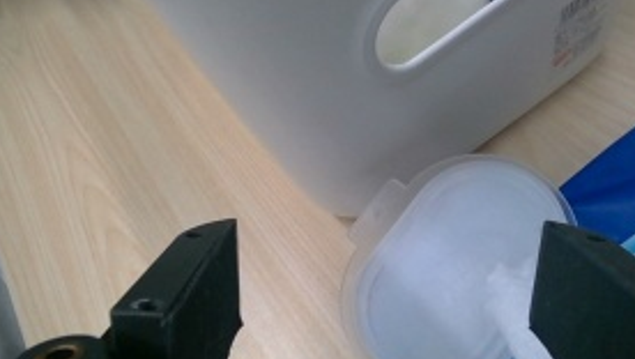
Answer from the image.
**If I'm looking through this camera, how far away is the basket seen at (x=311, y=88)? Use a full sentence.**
The basket seen at (x=311, y=88) sits 14.9 cm from the camera.

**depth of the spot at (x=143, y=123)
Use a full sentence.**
In camera coordinates, the spot at (x=143, y=123) has a depth of 32.6 cm.

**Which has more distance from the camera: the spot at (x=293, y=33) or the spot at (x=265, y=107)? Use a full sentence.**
Of the spot at (x=265, y=107) and the spot at (x=293, y=33), the one sitting further away is the spot at (x=265, y=107).

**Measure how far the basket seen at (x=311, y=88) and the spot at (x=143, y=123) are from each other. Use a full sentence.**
The direct distance between the basket seen at (x=311, y=88) and the spot at (x=143, y=123) works out to 20.8 cm.

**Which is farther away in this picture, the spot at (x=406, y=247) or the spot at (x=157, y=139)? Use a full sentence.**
Comparing the spot at (x=157, y=139) and the spot at (x=406, y=247), the more distant object is the spot at (x=157, y=139).

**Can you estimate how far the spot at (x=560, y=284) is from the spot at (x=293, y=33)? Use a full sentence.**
The Euclidean distance from the spot at (x=293, y=33) to the spot at (x=560, y=284) measures 8.6 cm.

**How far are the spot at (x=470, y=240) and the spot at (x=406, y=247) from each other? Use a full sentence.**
The estimated distance from the spot at (x=406, y=247) to the spot at (x=470, y=240) is 2.2 cm.

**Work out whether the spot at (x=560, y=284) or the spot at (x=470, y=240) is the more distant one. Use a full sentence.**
From the camera's viewpoint, the farther of the spot at (x=560, y=284) and the spot at (x=470, y=240) is the spot at (x=470, y=240).

